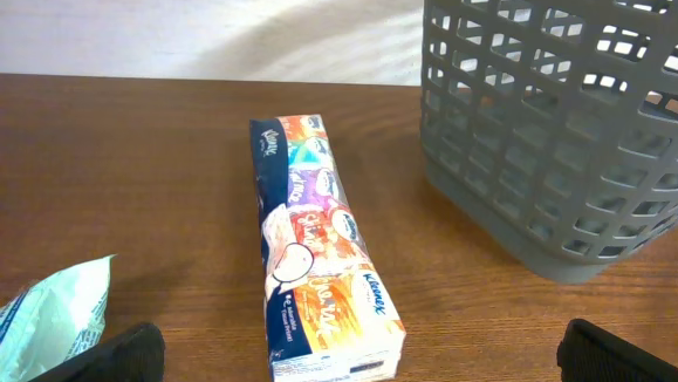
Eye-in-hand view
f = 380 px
Query: Leave the rightmost of the two items and take the other. Which one gets taken, the long Kleenex tissue multipack at <334, 326> or the pale green wipes pack at <53, 316>? Answer in JSON.
Result: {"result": "the pale green wipes pack"}
Query: Suppose the long Kleenex tissue multipack at <334, 326> is dragged straight away from the pale green wipes pack at <53, 316>. Which way does it move in the camera's view, left or right? Answer in JSON.
Result: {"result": "right"}
